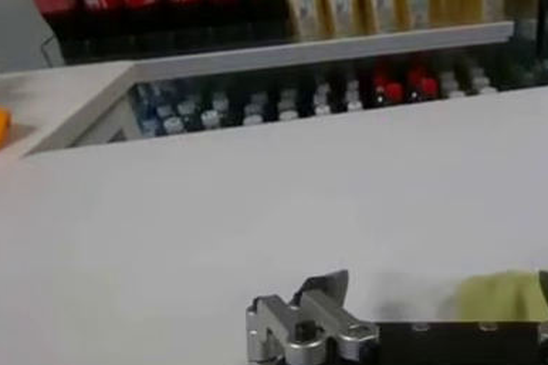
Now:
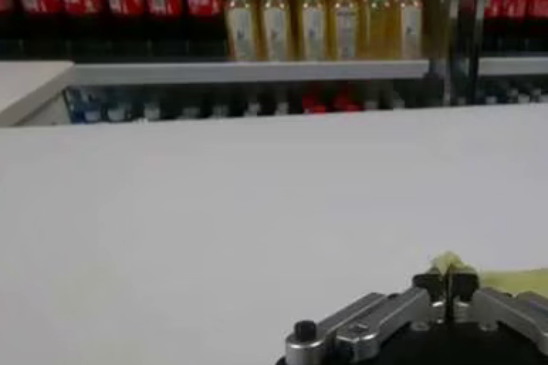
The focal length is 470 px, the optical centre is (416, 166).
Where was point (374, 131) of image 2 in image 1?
[477, 124]
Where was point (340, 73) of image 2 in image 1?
[413, 44]
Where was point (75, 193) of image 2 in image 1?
[126, 239]
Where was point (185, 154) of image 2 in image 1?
[252, 173]
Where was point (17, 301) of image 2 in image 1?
out of view
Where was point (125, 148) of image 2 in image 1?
[183, 169]
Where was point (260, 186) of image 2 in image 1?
[346, 217]
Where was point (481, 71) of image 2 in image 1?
out of view
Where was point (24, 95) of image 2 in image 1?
[82, 105]
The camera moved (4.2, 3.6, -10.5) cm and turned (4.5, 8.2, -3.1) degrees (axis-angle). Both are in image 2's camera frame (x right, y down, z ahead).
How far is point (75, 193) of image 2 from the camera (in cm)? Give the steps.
Match in image 1: (126, 239)
Lens distortion: small
Corrected for the turn = (126, 239) rotated by (-4.5, -8.2, 3.1) degrees = (13, 268)
Shift in y = 268 - 193 = 75 px
Pixels from centre = 268 - 166 = 102 px
Depth = (focal length * move down - pixels from centre * move ahead) / shift = (470 * 3.6 - 102 * (-10.5)) / 75 = (1692 - (-1071)) / 75 = 2763 / 75 = 36.8 cm
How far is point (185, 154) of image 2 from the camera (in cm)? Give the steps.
Match in image 1: (252, 173)
Lens distortion: small
Corrected for the turn = (252, 173) rotated by (-4.5, -8.2, 3.1) degrees = (170, 200)
Shift in y = 200 - 154 = 46 px
Pixels from centre = 200 - 166 = 34 px
Depth = (focal length * move down - pixels from centre * move ahead) / shift = (470 * 3.6 - 34 * (-10.5)) / 46 = (1692 - (-357)) / 46 = 2049 / 46 = 44.5 cm
